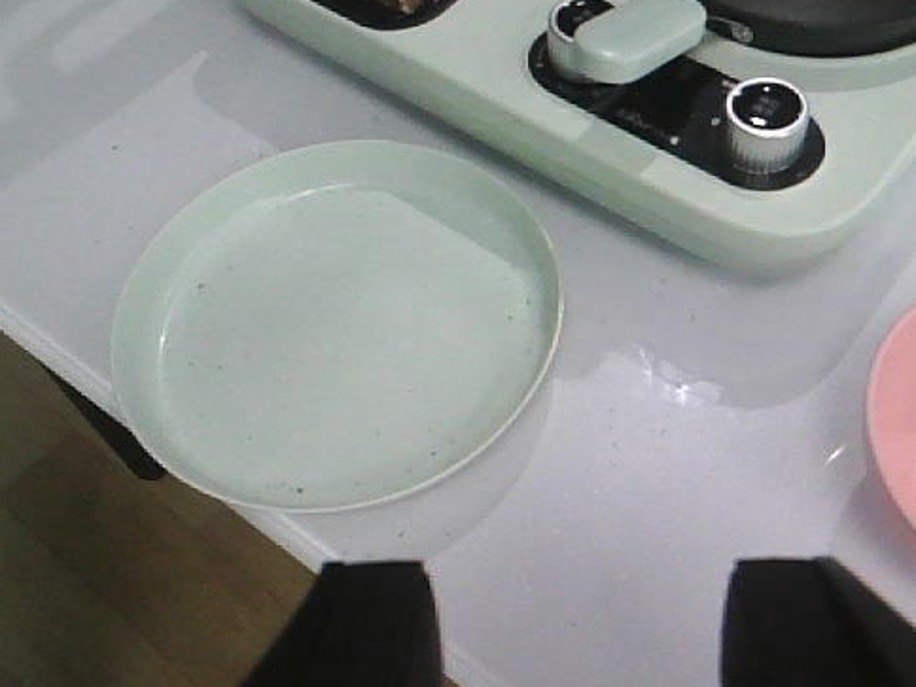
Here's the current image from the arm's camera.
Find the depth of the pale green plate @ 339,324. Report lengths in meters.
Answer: The depth is 0.404 meters.
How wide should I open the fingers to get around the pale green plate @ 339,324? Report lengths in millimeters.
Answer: 184 millimeters, roughly.
